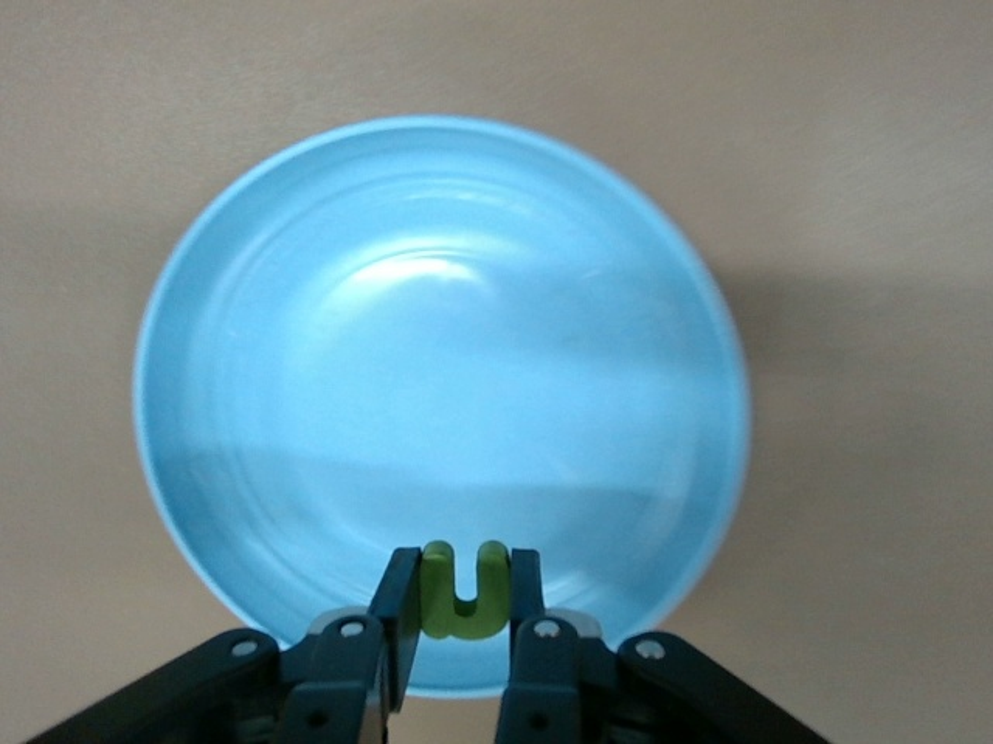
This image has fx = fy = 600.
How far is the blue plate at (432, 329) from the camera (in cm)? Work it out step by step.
True size ≈ 19.3 cm
Edges: (135, 379), (743, 379)
Size in the image = 743 - 135 = 608 px
Distance = focal length * true size / size in the image = 600 * 19.3 / 608 = 19.0 cm
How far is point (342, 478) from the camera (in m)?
0.22
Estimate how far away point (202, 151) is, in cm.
20.0
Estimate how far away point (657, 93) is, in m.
0.19
